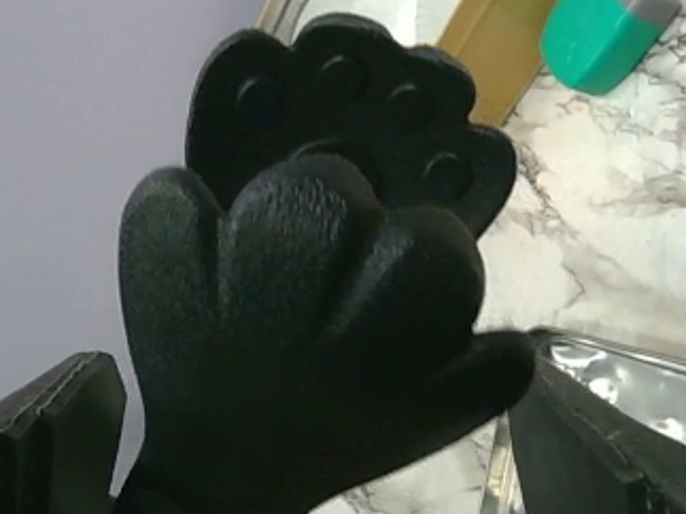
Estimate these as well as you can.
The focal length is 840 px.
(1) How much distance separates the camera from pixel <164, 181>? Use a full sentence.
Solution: Relative to the camera, pixel <164, 181> sits at a depth of 0.086 meters.
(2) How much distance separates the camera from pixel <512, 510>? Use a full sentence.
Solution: Relative to the camera, pixel <512, 510> sits at a depth of 0.368 meters.
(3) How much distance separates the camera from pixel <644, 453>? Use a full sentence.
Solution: Relative to the camera, pixel <644, 453> sits at a depth of 0.095 meters.
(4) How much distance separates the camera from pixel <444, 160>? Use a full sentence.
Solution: Relative to the camera, pixel <444, 160> sits at a depth of 0.120 meters.
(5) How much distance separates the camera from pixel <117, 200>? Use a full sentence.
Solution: Relative to the camera, pixel <117, 200> sits at a depth of 0.700 meters.
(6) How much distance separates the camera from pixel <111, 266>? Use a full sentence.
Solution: Relative to the camera, pixel <111, 266> sits at a depth of 0.709 meters.
